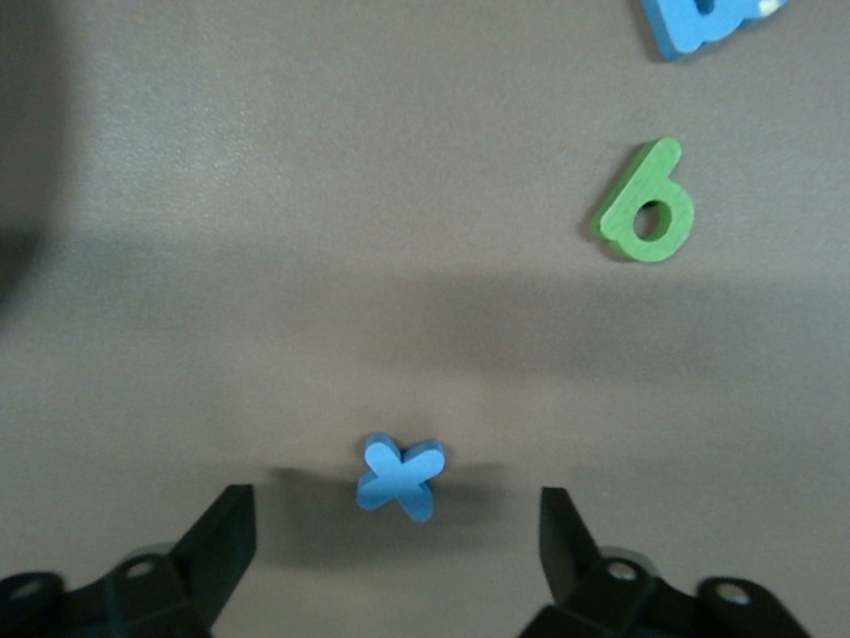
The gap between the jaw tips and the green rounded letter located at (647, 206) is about 0.12m.
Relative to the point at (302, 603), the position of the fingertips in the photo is higher.
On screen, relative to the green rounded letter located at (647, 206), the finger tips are lower.
